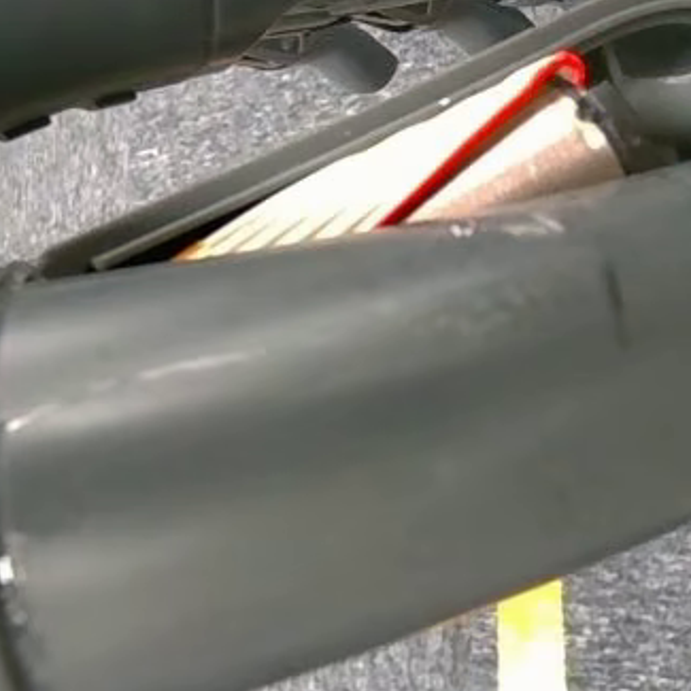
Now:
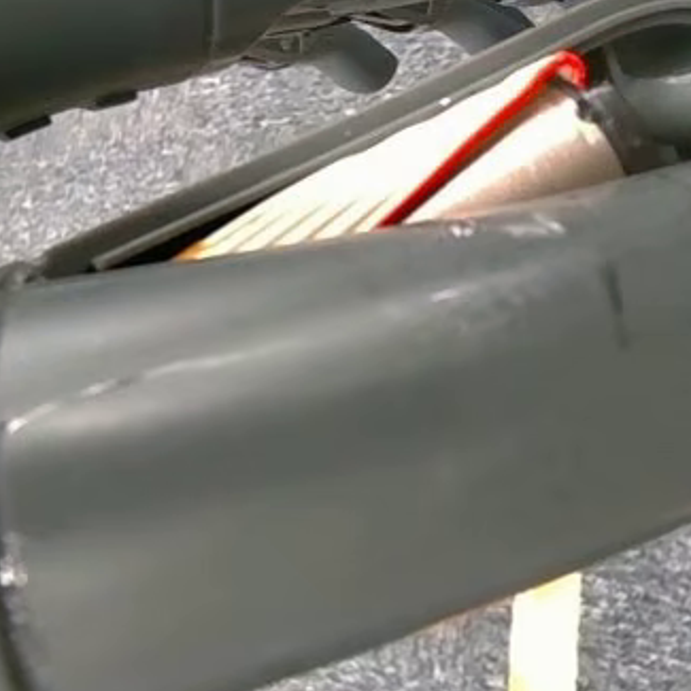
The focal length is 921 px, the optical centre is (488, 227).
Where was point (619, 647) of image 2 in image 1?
[607, 673]
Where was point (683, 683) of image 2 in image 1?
out of view
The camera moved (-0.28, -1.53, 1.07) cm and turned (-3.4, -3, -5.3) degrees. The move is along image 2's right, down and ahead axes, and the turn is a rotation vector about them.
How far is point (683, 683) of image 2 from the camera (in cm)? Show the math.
Same point in image 1: out of view, so can't triangulate
Depth: about 70.2 cm
